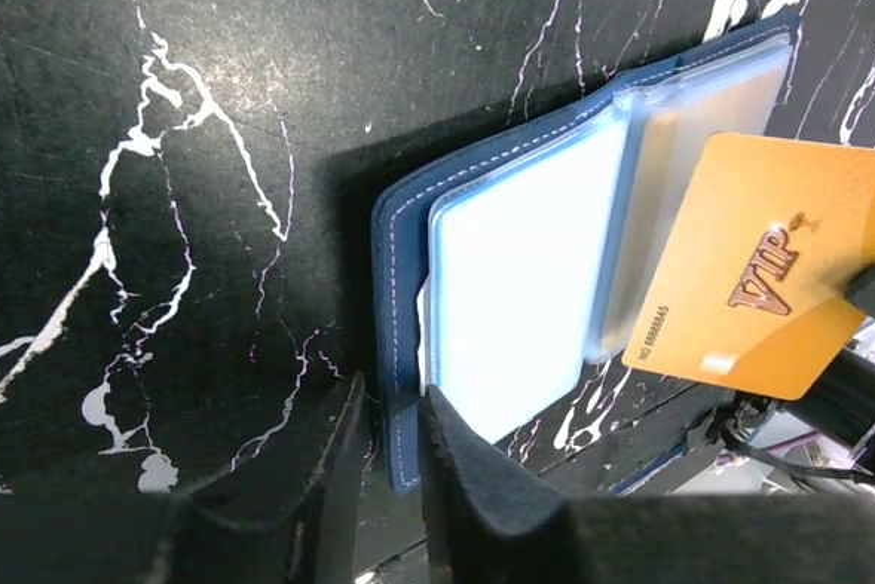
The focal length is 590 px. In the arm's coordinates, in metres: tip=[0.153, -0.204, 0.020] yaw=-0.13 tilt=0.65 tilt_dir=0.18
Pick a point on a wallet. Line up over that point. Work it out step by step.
Wallet: pixel (517, 247)
Going straight down, the gripper lands at: (389, 393)
Error right in the image: about 0.032 m
Error up in the image: about 0.036 m
Image right, in the arm's axes = (cos(yaw), sin(yaw)) = (cos(-0.13), sin(-0.13)) = (0.992, -0.130)
Image up, in the arm's axes = (-sin(yaw), cos(yaw)) = (0.130, 0.992)
Move = error right * image right + error up * image up = 0.032 * (0.992, -0.130) + 0.036 * (0.130, 0.992) = (0.036, 0.032) m
Goal = tip + move = (0.153, -0.204) + (0.036, 0.032) = (0.189, -0.172) m
Length of the move = sqrt(0.036^2 + 0.032^2) = 0.048 m
Lined up to begin with (within 0.02 m)? 0.048 >= 0.02, so no
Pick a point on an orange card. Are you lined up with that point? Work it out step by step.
Orange card: pixel (779, 222)
Going straight down, the gripper lands at: (389, 393)
Error right in the image: about 0.093 m
Error up in the image: about 0.037 m
Image right, in the arm's axes = (cos(yaw), sin(yaw)) = (cos(-0.13), sin(-0.13)) = (0.992, -0.130)
Image up, in the arm's axes = (-sin(yaw), cos(yaw)) = (0.130, 0.992)
Move = error right * image right + error up * image up = 0.093 * (0.992, -0.130) + 0.037 * (0.130, 0.992) = (0.097, 0.025) m
Goal = tip + move = (0.153, -0.204) + (0.097, 0.025) = (0.250, -0.179) m
Length of the move = sqrt(0.097^2 + 0.025^2) = 0.100 m
Lined up (within 0.02 m)? 0.100 >= 0.02, so no
